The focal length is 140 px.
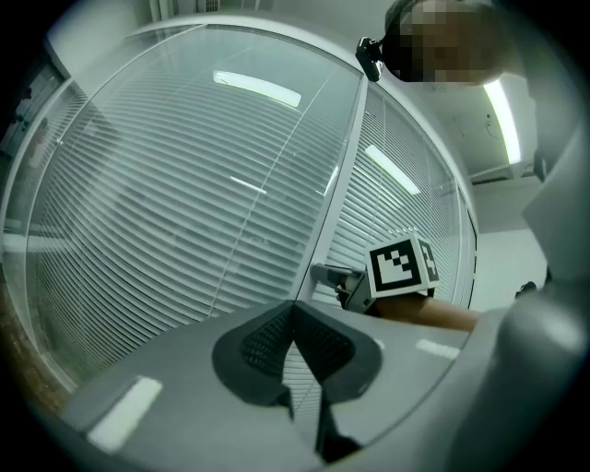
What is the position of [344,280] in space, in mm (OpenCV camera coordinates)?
(73, 67, 196)

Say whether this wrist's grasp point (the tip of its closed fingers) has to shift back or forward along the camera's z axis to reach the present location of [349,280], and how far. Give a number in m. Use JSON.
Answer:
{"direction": "forward", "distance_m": 0.079}

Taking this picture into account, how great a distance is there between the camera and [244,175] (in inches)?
11.14

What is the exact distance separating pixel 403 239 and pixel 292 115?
421 mm

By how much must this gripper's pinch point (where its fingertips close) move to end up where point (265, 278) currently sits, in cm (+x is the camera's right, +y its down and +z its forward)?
(-7.1, 3.8, 17.3)

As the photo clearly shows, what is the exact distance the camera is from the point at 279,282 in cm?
29.0

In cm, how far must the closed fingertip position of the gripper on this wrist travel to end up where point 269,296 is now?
19.9

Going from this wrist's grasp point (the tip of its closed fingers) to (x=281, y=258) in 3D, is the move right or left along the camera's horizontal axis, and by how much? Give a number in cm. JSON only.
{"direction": "left", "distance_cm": 3.8}

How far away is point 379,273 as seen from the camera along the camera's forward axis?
144 millimetres

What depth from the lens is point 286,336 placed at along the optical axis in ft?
0.308

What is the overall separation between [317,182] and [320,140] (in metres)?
0.139

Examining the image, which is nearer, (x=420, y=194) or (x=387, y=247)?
(x=387, y=247)

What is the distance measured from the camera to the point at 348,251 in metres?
0.342

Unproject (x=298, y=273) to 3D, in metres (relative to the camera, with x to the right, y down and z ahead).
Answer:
(0.006, 0.082, 0.297)

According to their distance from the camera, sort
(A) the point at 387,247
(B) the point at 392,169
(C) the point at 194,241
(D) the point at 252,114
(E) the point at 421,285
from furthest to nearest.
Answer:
(B) the point at 392,169, (D) the point at 252,114, (C) the point at 194,241, (A) the point at 387,247, (E) the point at 421,285

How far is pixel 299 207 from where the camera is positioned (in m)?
0.315

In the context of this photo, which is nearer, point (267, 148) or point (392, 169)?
point (267, 148)

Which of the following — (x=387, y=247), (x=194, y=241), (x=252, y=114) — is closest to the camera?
(x=387, y=247)

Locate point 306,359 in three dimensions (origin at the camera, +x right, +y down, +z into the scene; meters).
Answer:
(0.008, 0.095, 0.086)

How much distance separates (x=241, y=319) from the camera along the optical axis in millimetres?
70

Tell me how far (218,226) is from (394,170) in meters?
0.606

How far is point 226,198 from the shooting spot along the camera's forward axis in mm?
269

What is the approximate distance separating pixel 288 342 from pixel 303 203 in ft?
0.906

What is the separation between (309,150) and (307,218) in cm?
18.7

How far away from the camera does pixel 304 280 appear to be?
0.287 metres

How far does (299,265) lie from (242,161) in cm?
26.7

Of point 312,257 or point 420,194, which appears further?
point 420,194
